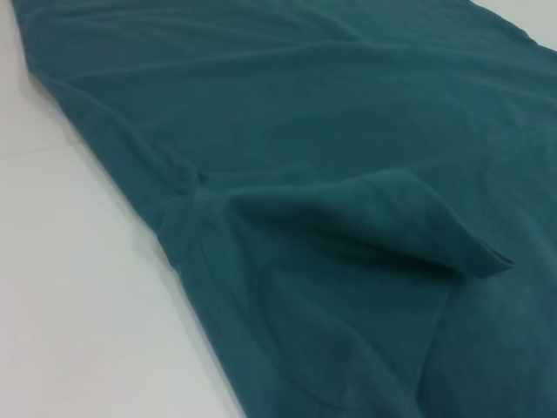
Which is the far one, the point at x=338, y=399 or the point at x=492, y=255? Answer: point at x=492, y=255
distance from camera to the point at x=303, y=305, in inches? Just the number. Answer: 11.1
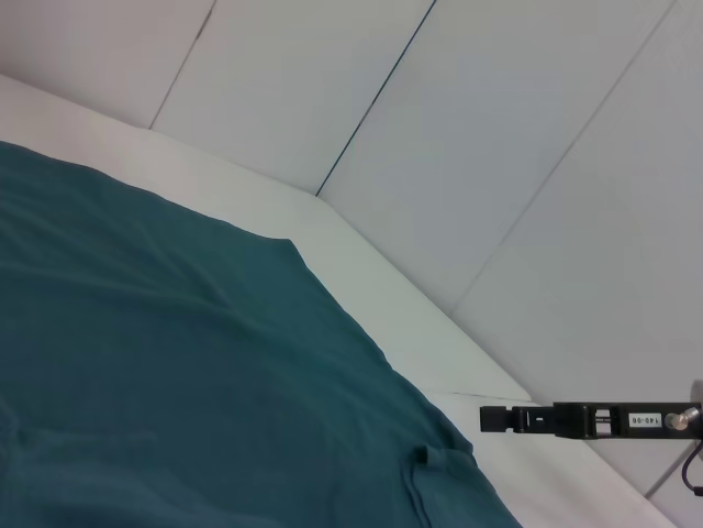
Which is the far one, the point at x=611, y=124 or the point at x=46, y=329? Answer: point at x=611, y=124
distance from camera to the point at x=581, y=266, in inches? Just the number. Answer: 36.5
